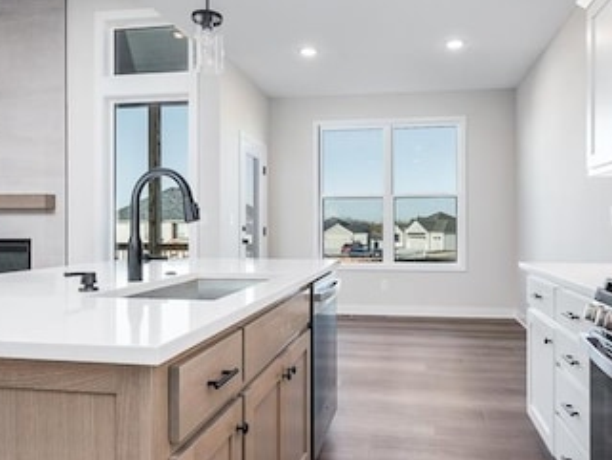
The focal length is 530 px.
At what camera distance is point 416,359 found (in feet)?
14.1

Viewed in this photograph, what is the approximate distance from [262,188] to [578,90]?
373cm

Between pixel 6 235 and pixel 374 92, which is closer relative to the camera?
pixel 6 235

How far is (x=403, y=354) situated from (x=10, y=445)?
3.81m

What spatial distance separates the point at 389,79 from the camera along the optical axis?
5876 mm

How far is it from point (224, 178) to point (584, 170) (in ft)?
10.0

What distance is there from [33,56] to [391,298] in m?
4.56

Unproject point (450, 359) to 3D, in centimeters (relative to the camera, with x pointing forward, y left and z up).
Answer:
(426, -119, -105)

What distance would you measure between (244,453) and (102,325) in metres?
0.55

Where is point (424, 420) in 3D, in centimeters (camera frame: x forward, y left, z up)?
(294, -67, -106)

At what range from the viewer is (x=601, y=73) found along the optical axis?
2.44 m

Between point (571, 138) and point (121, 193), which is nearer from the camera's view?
point (571, 138)

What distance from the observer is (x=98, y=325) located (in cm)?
110

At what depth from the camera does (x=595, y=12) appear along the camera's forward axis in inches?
96.7

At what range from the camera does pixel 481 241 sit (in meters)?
6.26

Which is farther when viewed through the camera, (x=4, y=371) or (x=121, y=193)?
(x=121, y=193)

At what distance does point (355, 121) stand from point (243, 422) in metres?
5.58

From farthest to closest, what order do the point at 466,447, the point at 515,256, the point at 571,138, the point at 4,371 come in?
1. the point at 515,256
2. the point at 571,138
3. the point at 466,447
4. the point at 4,371

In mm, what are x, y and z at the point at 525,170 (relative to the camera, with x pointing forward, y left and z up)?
(5592, -2368, 635)

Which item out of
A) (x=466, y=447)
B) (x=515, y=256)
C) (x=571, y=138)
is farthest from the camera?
(x=515, y=256)

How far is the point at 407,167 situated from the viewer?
6542mm

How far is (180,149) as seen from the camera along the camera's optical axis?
511 cm

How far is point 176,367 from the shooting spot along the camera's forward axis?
3.31 feet
